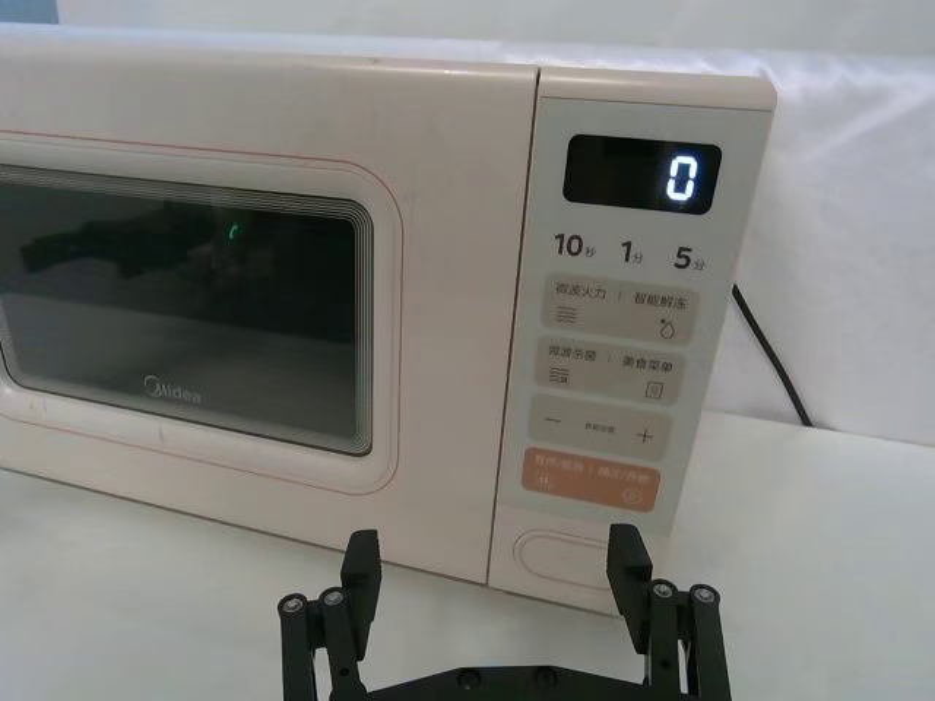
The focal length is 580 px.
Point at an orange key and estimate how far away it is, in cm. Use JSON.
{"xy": [592, 476], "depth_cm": 25.7}
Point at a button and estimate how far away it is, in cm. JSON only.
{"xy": [563, 558], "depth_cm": 27.7}
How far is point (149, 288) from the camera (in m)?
0.288
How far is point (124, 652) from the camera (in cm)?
25.9
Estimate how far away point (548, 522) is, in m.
0.271
